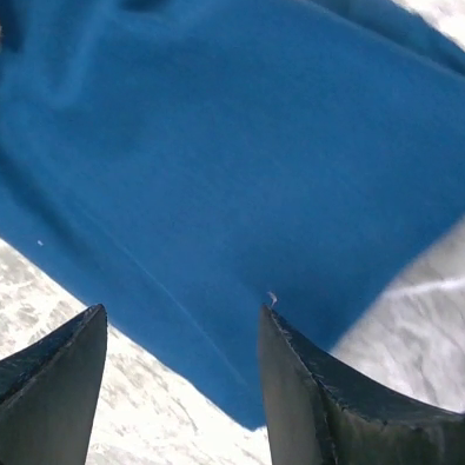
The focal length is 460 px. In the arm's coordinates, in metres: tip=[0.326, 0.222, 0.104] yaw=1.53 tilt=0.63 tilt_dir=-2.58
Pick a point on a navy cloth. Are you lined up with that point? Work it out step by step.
Navy cloth: pixel (201, 147)
Going straight down, the gripper lands at: (234, 259)
Offset right in the image ≈ -0.016 m
Offset up in the image ≈ 0.046 m
Image right, in the arm's axes = (cos(yaw), sin(yaw)) = (cos(1.53), sin(1.53)) = (0.041, 0.999)
Image up, in the arm's axes = (-sin(yaw), cos(yaw)) = (-0.999, 0.041)
Move = offset right × image right + offset up × image up = -0.016 × (0.041, 0.999) + 0.046 × (-0.999, 0.041) = (-0.047, -0.014) m
New position = tip + move = (0.326, 0.222) + (-0.047, -0.014) = (0.279, 0.208) m
Distance to move = √((-0.047)² + (-0.014)²) = 0.049 m
Lined up (within 0.02 m)? 0.049 ≥ 0.02, so no
